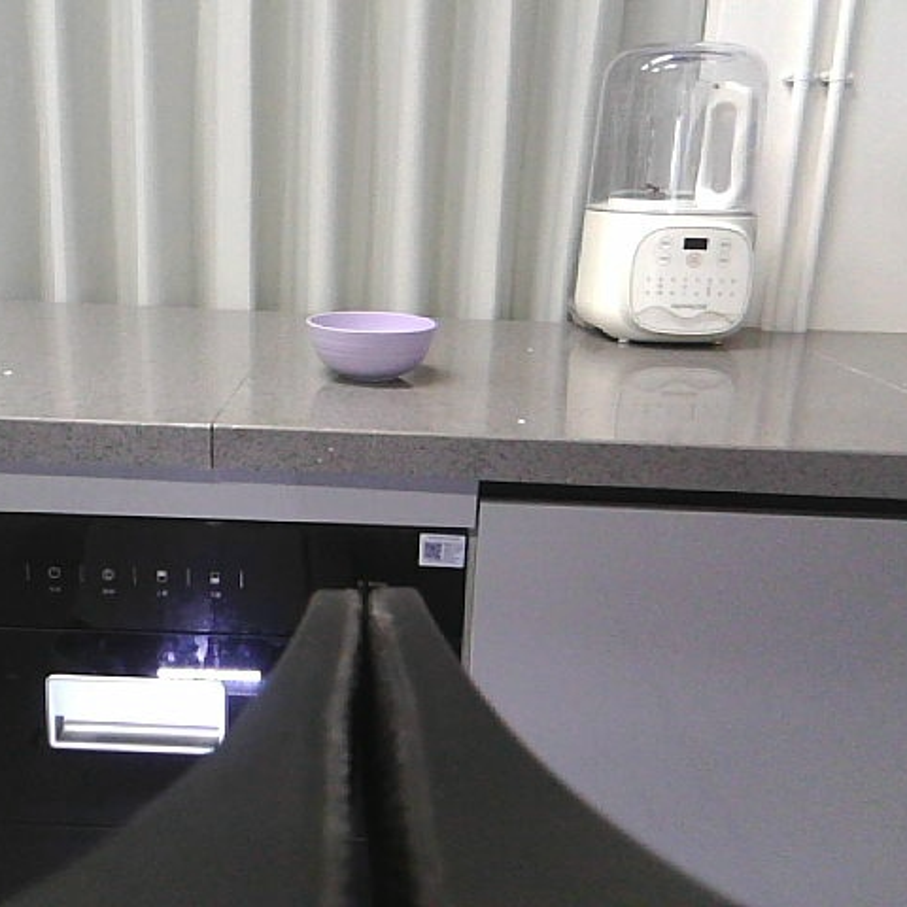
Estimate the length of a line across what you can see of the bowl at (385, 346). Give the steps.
Real size: about 11.1 cm
Opposite edges: (314, 346), (427, 346)
Apparent size = 427 - 314 = 113 px
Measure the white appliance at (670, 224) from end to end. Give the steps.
Real size: about 35.7 cm
Opposite edges: (656, 341), (693, 45)
Apparent size = sqrt((693 - 656)^2 + (341 - 45)^2) = 298 px
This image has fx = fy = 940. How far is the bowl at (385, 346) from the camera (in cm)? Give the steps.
Distance = focal length * real size / apparent size = 940 * 11.1 / 113 = 92.3 cm
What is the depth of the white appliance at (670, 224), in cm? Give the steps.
Distance = focal length * real size / apparent size = 940 * 35.7 / 298 = 112.6 cm
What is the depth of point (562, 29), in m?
1.296
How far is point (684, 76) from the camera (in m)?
1.158
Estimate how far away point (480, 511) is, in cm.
79.0
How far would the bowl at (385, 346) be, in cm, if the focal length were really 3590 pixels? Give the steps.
Distance = focal length * real size / apparent size = 3590 * 11.1 / 113 = 352.6 cm
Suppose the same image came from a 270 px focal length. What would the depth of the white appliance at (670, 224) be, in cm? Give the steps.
Distance = focal length * real size / apparent size = 270 * 35.7 / 298 = 32.3 cm
